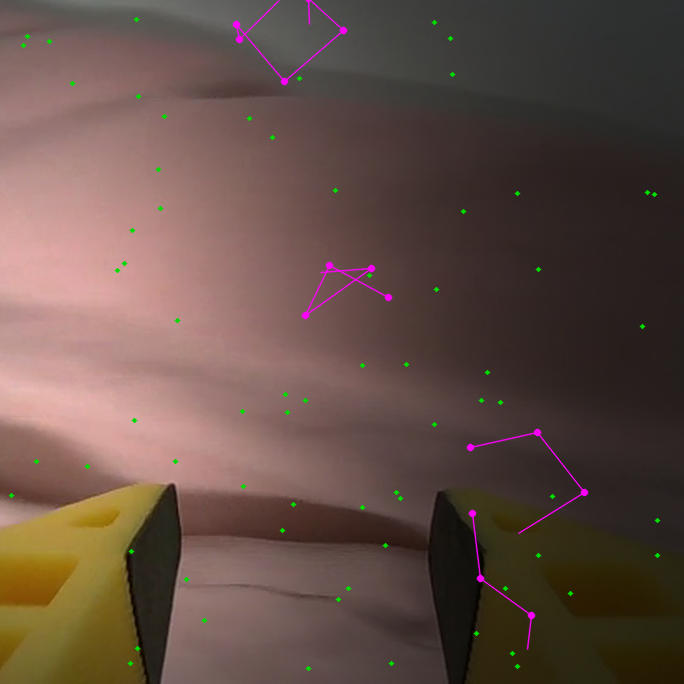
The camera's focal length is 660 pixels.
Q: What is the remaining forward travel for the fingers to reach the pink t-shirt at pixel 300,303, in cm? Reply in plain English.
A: The along-axis distance from the fingertips to the pink t-shirt at pixel 300,303 works out to 8.1 centimetres.
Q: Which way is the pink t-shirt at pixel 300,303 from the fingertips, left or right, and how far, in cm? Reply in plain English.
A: The lateral move that lines the hand up with the pink t-shirt at pixel 300,303 is 0.1 centimetres to the left.
